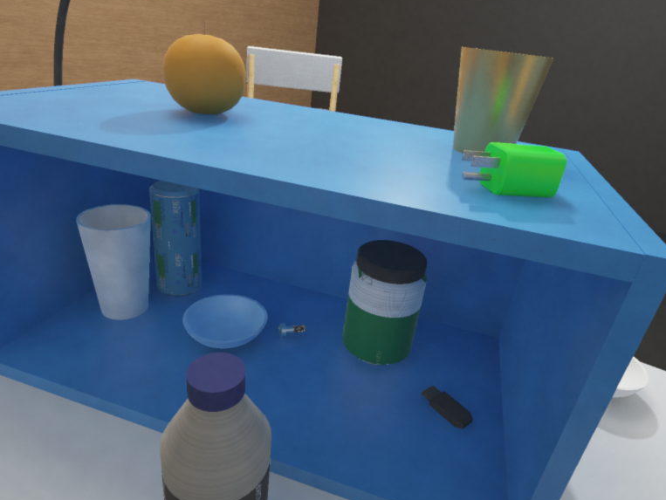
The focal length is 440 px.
Q1. Which would the camera see as farther away: the can at (176, 237) or point (599, 332)?
A1. the can at (176, 237)

Q2. For this image, determine the depth of the cup at (118, 256). I need it in m.
A2. approx. 0.449m

Q3. How much farther from the camera is point (383, 235) than point (326, 482), in m?
A3. approx. 0.180m

Q4. Estimate the camera's range to the bolt at (290, 329). I need it in m.
A4. approx. 0.489m

